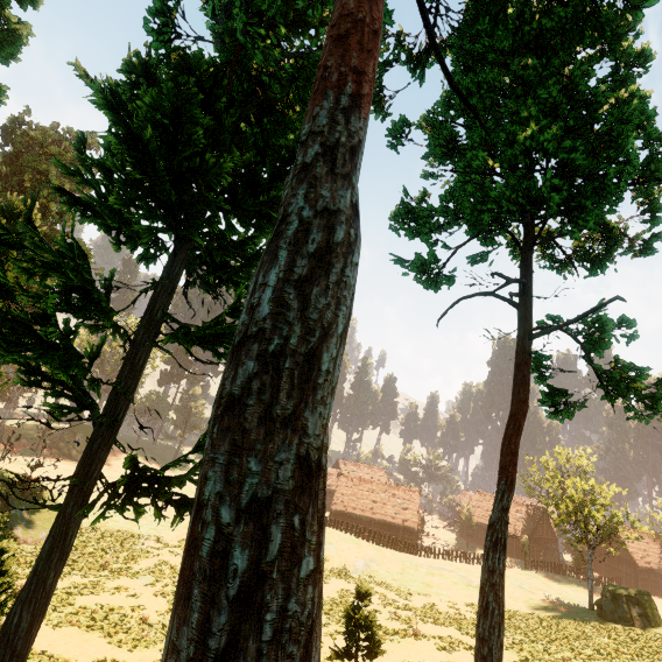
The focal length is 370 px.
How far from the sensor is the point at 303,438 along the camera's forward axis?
2.76m

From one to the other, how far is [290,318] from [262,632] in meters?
2.00

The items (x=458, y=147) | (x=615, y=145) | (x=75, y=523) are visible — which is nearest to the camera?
(x=615, y=145)

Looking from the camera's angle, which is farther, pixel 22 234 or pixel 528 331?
pixel 22 234

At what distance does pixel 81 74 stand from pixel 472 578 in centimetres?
4713

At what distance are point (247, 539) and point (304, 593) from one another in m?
0.56

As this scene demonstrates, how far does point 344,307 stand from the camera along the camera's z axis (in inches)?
130

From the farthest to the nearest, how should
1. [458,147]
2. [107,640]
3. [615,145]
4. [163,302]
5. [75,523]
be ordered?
[107,640], [458,147], [163,302], [75,523], [615,145]

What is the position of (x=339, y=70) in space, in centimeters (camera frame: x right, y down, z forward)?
(12, -328, 456)

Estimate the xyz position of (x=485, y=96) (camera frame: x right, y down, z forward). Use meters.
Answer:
(5.92, -8.99, 13.66)

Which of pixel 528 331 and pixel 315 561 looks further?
pixel 528 331

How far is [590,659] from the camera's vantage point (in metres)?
19.4

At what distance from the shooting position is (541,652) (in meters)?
20.6

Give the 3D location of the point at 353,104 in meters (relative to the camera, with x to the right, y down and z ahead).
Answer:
(0.29, -2.77, 4.42)

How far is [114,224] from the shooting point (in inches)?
479

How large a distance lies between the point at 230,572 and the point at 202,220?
11.6 m

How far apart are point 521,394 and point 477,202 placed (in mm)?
6959

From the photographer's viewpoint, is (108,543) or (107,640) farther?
(108,543)

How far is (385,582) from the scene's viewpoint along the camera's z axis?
33087mm

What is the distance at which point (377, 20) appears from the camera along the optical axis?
524 cm

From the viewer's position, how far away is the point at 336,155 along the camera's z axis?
12.9 feet

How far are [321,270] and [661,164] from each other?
41.4ft

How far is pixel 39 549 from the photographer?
84.6ft
